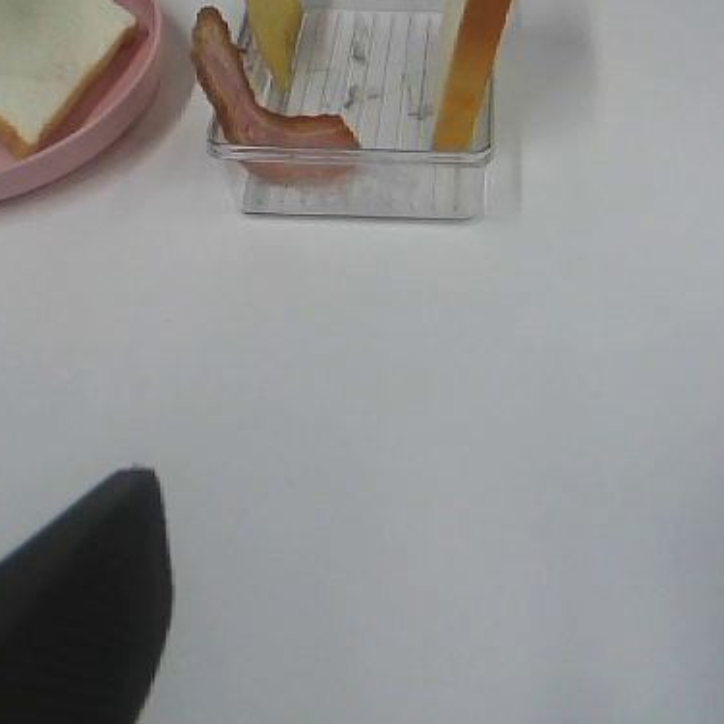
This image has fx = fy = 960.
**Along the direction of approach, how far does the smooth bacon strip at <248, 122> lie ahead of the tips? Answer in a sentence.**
The axial distance from the jaws to the smooth bacon strip at <248, 122> is 346 mm.

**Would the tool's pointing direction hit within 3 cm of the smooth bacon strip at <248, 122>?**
nope

